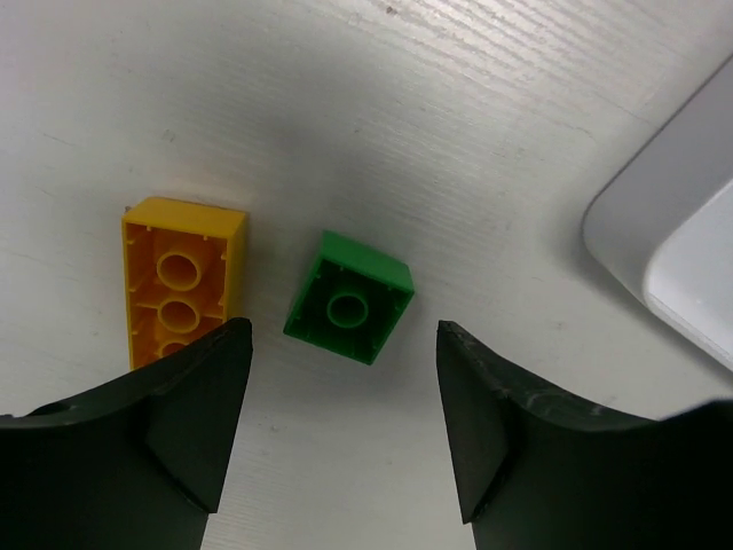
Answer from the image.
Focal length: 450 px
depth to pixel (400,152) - 14.0 cm
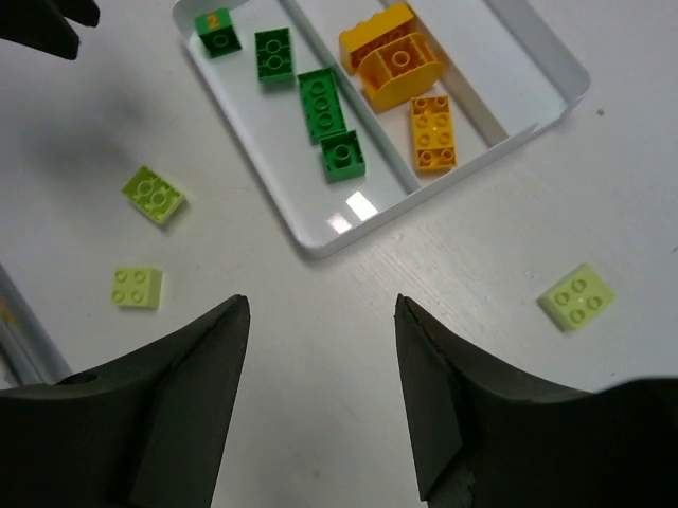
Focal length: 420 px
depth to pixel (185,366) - 8.9 cm
